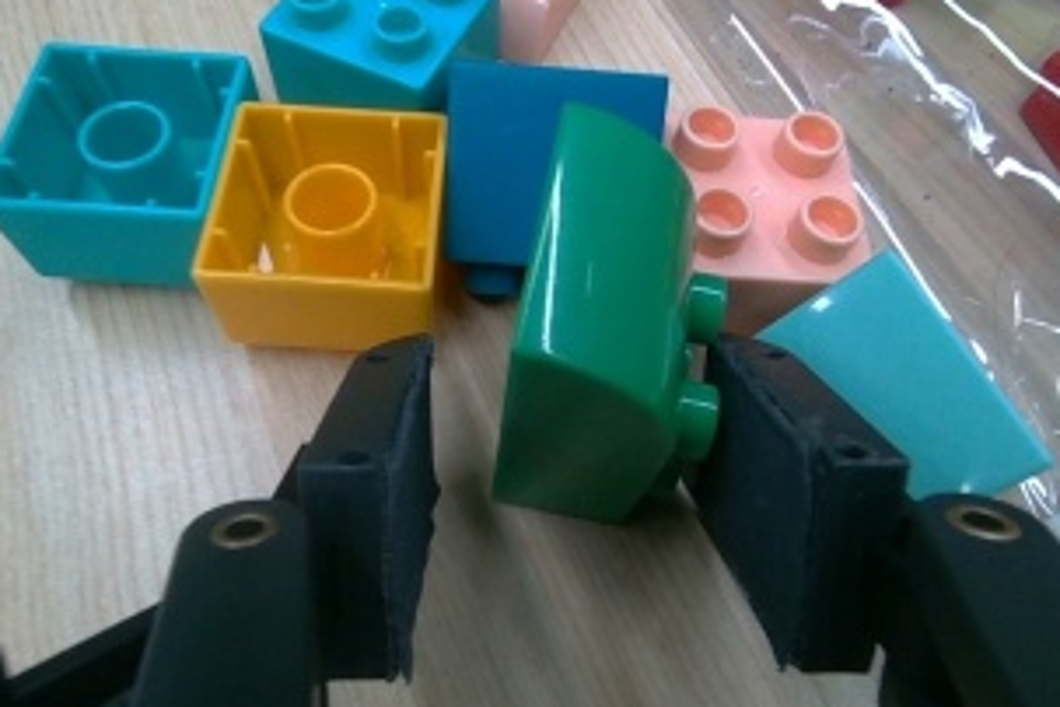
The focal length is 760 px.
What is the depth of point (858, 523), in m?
0.064
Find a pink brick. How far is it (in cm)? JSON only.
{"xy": [771, 197], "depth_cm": 11.5}
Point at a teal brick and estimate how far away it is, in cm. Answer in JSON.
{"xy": [117, 159], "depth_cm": 11.7}
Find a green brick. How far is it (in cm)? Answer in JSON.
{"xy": [599, 323], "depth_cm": 7.1}
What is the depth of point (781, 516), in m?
0.070
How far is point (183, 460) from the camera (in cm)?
11.2
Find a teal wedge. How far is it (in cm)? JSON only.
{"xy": [900, 376], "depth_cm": 9.3}
